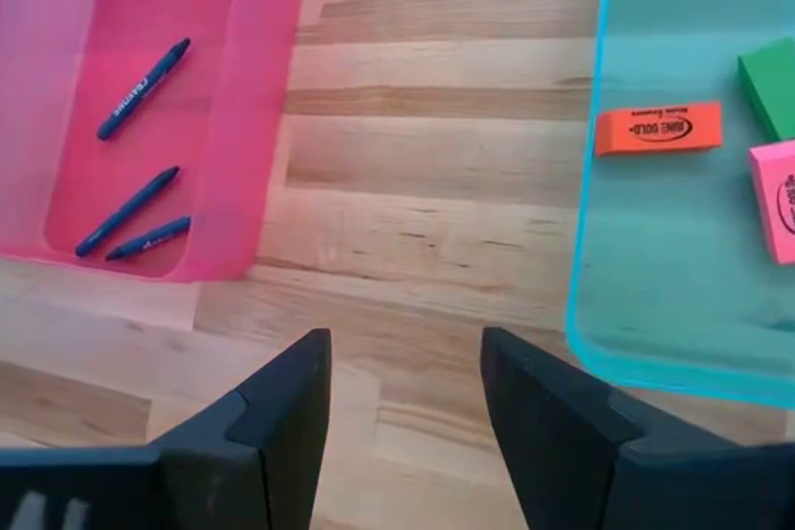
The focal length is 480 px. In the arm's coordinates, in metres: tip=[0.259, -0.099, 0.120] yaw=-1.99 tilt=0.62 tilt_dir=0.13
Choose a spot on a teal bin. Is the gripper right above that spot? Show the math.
Teal bin: at (700, 321)
Where the gripper would land: (483, 346)
Error right in the picture ~ 0.092 m
Error up in the picture ~ 0.012 m
Picture right, in the arm's axes = (cos(yaw), sin(yaw)) = (cos(-1.99), sin(-1.99)) = (-0.407, -0.913)
Picture up, in the arm's axes = (-sin(yaw), cos(yaw)) = (0.913, -0.407)
Move = error right * picture right + error up * picture up = 0.092 * (-0.407, -0.913) + 0.012 * (0.913, -0.407) = (-0.026, -0.089) m
New position = tip + move = (0.259, -0.099) + (-0.026, -0.089) = (0.233, -0.188) m
Length of the move = sqrt((-0.026)**2 + (-0.089)**2) = 0.093 m
Lined up (within 0.02 m)? 0.093 >= 0.02, so no
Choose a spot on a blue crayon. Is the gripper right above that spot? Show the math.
Blue crayon: at (127, 108)
Where the gripper would land: (483, 346)
Error right in the picture ~ -0.221 m
Error up in the picture ~ 0.152 m
Picture right, in the arm's axes = (cos(yaw), sin(yaw)) = (cos(-1.99), sin(-1.99)) = (-0.407, -0.913)
Picture up, in the arm's axes = (-sin(yaw), cos(yaw)) = (0.913, -0.407)
Move = error right * picture right + error up * picture up = -0.221 * (-0.407, -0.913) + 0.152 * (0.913, -0.407) = (0.229, 0.140) m
New position = tip + move = (0.259, -0.099) + (0.229, 0.140) = (0.488, 0.041) m
Length of the move = sqrt(0.229**2 + 0.140**2) = 0.268 m
Lined up (within 0.02 m)? 0.268 >= 0.02, so no
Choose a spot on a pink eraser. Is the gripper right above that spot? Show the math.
Pink eraser: at (785, 162)
Where the gripper would land: (483, 346)
Error right in the picture ~ 0.125 m
Error up in the picture ~ 0.075 m
Picture right, in the arm's axes = (cos(yaw), sin(yaw)) = (cos(-1.99), sin(-1.99)) = (-0.407, -0.913)
Picture up, in the arm's axes = (-sin(yaw), cos(yaw)) = (0.913, -0.407)
Move = error right * picture right + error up * picture up = 0.125 * (-0.407, -0.913) + 0.075 * (0.913, -0.407) = (0.018, -0.145) m
New position = tip + move = (0.259, -0.099) + (0.018, -0.145) = (0.277, -0.244) m
Length of the move = sqrt(0.018**2 + (-0.145)**2) = 0.146 m
Lined up (within 0.02 m)? 0.146 >= 0.02, so no
